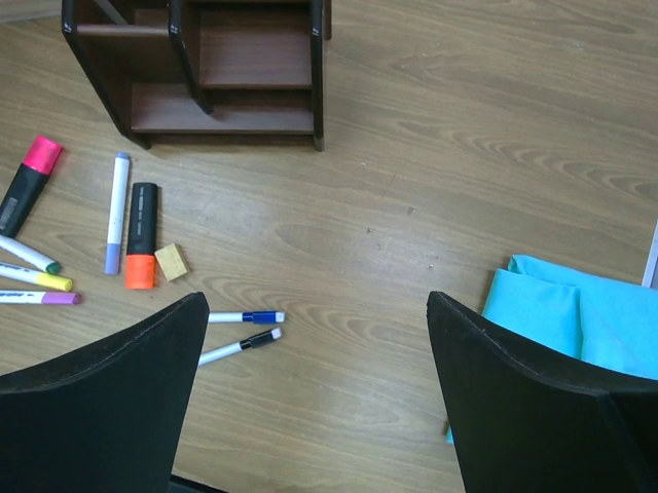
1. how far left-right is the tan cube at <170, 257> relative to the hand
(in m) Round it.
0.15m to the left
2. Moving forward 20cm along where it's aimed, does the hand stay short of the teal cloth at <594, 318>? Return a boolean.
false
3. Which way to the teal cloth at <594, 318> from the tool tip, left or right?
right
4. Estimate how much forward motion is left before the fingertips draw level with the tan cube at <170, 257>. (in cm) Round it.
17cm
